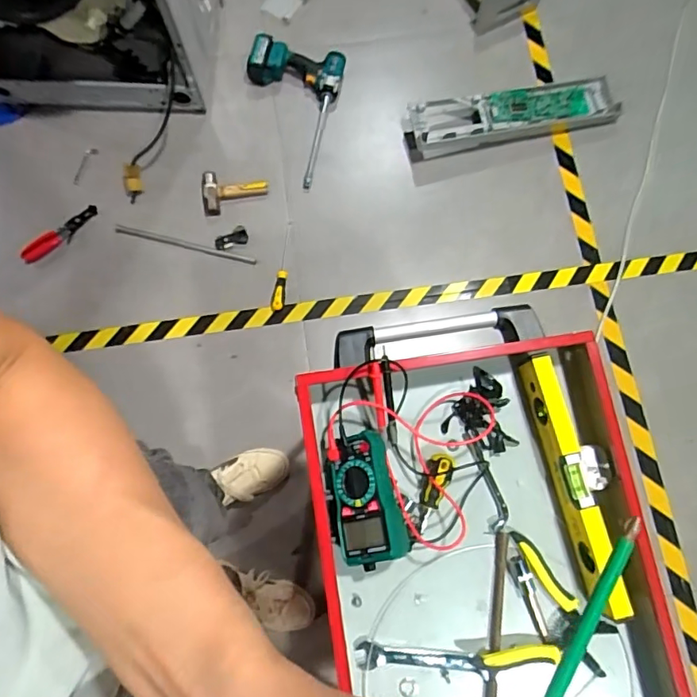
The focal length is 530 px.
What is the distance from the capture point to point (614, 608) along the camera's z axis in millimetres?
553

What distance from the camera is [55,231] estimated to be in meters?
1.344

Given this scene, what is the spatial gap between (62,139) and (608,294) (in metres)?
1.497

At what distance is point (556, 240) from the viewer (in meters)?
1.368

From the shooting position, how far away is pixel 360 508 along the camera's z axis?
572 millimetres

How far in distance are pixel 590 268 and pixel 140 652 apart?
1.389 m

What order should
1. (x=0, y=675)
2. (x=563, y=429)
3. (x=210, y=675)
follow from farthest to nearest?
(x=563, y=429) → (x=0, y=675) → (x=210, y=675)

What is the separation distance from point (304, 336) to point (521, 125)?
2.615ft

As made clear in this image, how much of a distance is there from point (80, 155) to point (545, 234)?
1245 millimetres

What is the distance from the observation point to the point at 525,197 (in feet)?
4.548

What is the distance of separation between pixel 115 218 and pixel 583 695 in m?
1.369

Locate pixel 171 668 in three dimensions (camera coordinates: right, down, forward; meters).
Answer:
(-0.070, 0.128, 0.209)

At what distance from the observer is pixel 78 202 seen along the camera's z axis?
135.2 centimetres

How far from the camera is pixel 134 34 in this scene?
130.8cm

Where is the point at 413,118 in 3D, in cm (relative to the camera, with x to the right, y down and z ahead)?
(16.9, -60.2, 137.6)

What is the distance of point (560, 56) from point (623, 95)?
0.879 ft

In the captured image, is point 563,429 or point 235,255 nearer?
point 563,429

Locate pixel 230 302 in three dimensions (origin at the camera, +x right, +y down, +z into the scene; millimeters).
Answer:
(-299, -118, 1334)

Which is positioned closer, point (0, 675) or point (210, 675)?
point (210, 675)

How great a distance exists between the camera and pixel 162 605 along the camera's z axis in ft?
0.735

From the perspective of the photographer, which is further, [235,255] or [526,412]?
[235,255]

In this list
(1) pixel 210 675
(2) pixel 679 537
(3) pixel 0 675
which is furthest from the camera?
(2) pixel 679 537

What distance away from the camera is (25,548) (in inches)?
10.13
